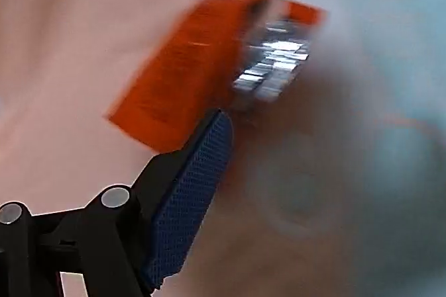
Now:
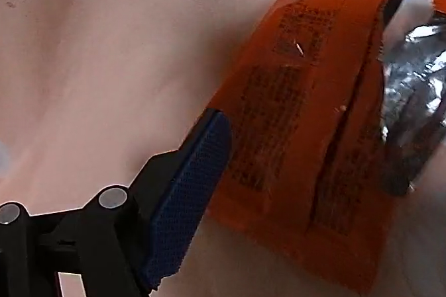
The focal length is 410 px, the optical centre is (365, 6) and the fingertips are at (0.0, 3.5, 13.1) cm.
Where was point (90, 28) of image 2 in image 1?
[70, 14]
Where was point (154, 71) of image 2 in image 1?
[111, 46]
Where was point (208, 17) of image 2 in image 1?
[148, 11]
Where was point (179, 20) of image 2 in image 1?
[129, 12]
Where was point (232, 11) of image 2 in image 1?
[165, 8]
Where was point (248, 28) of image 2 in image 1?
[174, 21]
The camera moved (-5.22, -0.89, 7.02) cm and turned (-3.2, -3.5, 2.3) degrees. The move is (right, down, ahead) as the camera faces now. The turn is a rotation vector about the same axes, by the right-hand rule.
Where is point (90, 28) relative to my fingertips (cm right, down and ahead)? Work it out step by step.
In image 1: (70, 14)
Lens distortion: too large to triangulate
Depth by eye ≈ 14.2 cm
Right of the camera ≈ -11.4 cm
Down from the camera ≈ 0.9 cm
From the fingertips = (right, down, depth) - fingertips = (-11.4, 0.9, 14.2) - (0.0, 3.5, 13.1) = (-11.4, -2.6, 1.1) cm
Would closing now pinch that exact spot? no
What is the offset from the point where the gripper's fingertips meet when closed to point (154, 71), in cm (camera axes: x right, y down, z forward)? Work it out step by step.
In image 1: (111, 46)
Lens distortion: too large to triangulate
Depth by eye ≈ 15.6 cm
Right of the camera ≈ -8.9 cm
Down from the camera ≈ 2.8 cm
From the fingertips = (right, down, depth) - fingertips = (-8.9, 2.8, 15.6) - (0.0, 3.5, 13.1) = (-8.9, -0.7, 2.5) cm
Would closing now pinch that exact spot? no
